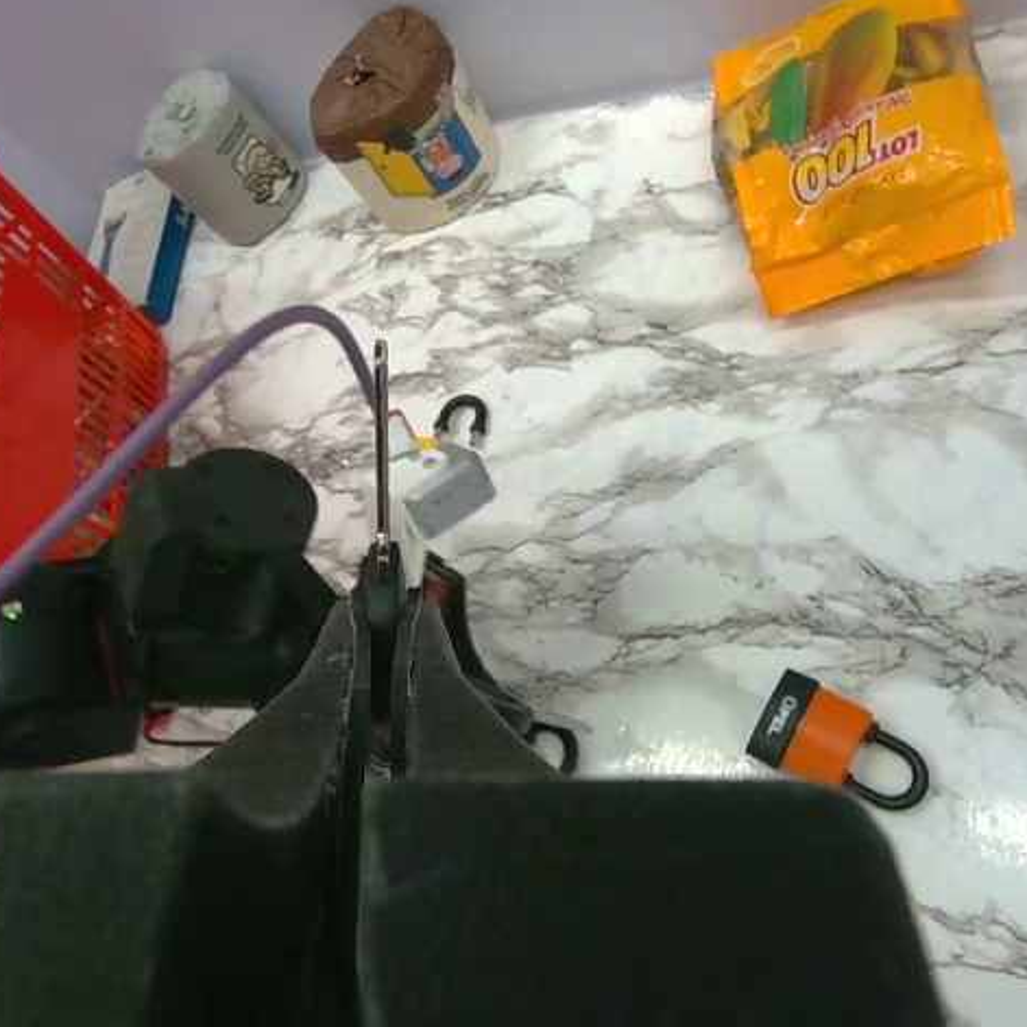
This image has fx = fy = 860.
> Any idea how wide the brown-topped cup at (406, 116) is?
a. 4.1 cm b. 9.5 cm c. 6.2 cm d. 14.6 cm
d
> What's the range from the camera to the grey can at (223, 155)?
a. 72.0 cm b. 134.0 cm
a
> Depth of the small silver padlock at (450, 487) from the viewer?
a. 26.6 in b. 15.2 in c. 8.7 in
b
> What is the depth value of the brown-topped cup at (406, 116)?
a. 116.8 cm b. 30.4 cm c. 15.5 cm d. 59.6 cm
d
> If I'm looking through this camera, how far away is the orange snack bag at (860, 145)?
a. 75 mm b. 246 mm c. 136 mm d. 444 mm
d
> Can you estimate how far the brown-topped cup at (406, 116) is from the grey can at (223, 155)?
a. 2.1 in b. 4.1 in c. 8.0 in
c
